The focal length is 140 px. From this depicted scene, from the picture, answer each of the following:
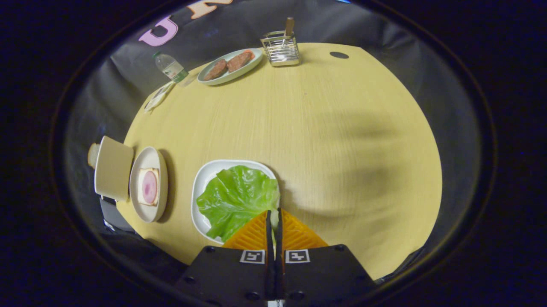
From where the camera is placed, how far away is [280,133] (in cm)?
21.7

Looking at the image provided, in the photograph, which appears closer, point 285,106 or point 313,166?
point 313,166

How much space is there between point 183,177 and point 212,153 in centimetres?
8.3

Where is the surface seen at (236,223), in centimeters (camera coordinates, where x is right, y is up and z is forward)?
(-5.1, -9.4, 15.7)

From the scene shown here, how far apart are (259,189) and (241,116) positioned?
0.160 m

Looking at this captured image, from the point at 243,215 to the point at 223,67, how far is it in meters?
0.437

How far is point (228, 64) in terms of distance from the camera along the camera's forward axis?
1.009 feet

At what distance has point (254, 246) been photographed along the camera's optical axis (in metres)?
0.080

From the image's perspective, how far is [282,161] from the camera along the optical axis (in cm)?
20.1

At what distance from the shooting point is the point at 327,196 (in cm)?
17.3

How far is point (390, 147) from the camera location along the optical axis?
17.3cm

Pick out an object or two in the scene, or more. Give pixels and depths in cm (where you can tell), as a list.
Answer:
- green lettuce leaf (237,200): 16.7 cm
- cream toaster (113,168)
- round white plate (147,213)
- bread slice (92,155)
- wire holder (280,49)
- flat packet (158,96)

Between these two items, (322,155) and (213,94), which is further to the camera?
(213,94)

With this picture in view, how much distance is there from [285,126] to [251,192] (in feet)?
0.414

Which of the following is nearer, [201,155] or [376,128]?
[376,128]

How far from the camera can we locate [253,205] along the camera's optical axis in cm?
16.3

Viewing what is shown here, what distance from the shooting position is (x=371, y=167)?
0.171 m

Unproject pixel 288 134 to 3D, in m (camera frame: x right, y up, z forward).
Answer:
(0.018, 0.045, 0.214)
